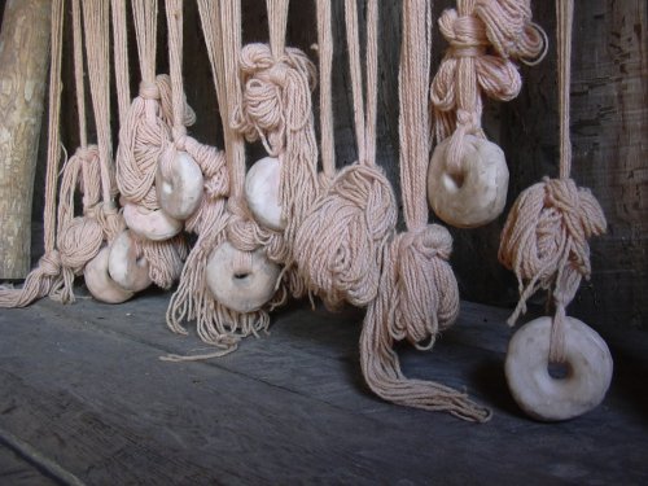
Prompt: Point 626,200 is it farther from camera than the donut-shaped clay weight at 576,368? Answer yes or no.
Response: yes

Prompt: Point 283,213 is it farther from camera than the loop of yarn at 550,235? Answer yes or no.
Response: yes

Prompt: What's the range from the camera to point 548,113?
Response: 1322 millimetres

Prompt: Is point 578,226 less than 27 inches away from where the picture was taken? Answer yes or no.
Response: no

